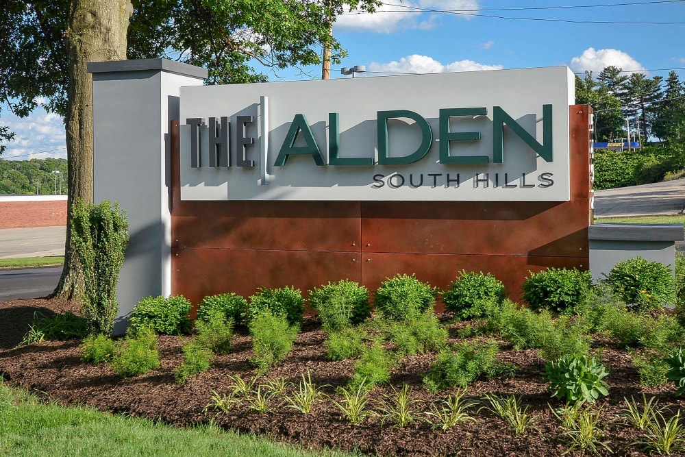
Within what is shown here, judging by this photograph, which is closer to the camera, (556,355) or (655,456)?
(655,456)

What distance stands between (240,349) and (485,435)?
3.81 metres

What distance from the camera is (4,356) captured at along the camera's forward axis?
9.12m

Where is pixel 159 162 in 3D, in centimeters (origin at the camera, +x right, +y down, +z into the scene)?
(-278, -101, 1015)

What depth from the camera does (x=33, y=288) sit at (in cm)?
1820

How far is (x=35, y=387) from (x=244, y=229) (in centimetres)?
369

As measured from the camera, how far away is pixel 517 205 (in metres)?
9.05

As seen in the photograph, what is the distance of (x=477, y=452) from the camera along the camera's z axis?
16.3ft

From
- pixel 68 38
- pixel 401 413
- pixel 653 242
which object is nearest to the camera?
pixel 401 413

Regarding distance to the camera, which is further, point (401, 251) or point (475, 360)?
point (401, 251)

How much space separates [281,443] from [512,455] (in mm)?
1845

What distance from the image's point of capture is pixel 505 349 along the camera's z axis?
7.23 metres

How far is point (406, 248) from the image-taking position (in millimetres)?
9523

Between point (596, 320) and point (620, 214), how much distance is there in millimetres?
30549

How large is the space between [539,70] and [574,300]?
299 centimetres

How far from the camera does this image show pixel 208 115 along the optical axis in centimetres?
1010

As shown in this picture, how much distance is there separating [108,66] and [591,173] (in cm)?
723

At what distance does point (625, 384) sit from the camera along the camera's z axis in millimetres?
6055

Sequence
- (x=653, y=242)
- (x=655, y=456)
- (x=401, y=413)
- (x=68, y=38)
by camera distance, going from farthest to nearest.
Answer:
(x=68, y=38), (x=653, y=242), (x=401, y=413), (x=655, y=456)

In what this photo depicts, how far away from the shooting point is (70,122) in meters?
12.9

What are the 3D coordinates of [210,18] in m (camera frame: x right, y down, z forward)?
(-3.60, -5.74, 18.23)

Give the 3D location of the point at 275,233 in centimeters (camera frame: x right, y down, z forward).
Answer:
(-101, 8, 1004)
